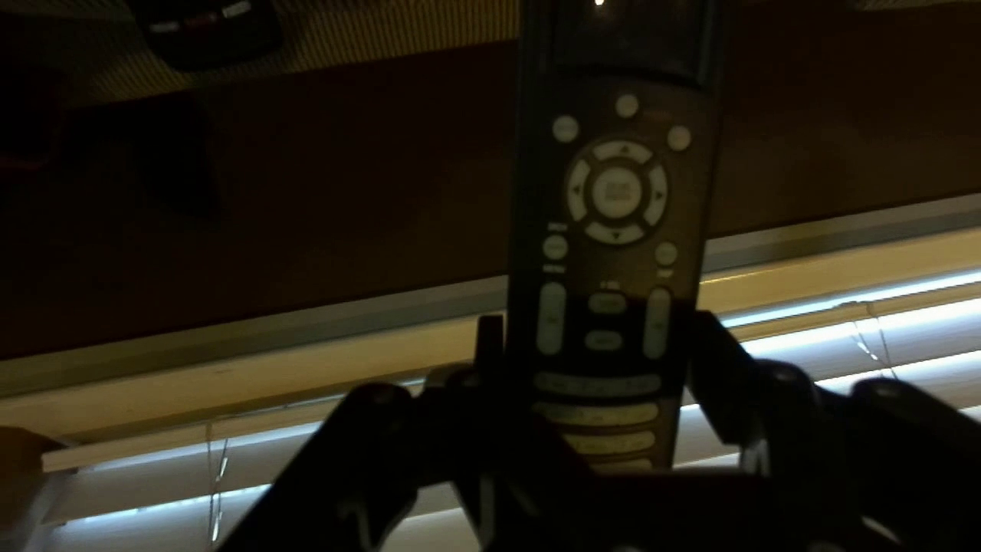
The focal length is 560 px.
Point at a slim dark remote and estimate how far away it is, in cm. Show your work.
Position in the image: (618, 116)
Endpoints: (513, 228), (704, 238)
Size in the image = sqrt((704 - 513)^2 + (238 - 228)^2) = 191 px
Actual size: about 4.7 cm
Distance from the camera = focal length * actual size / size in the image = 560 * 4.7 / 191 = 13.8 cm
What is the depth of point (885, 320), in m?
0.517
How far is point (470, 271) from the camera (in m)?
0.499
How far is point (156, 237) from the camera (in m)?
0.456
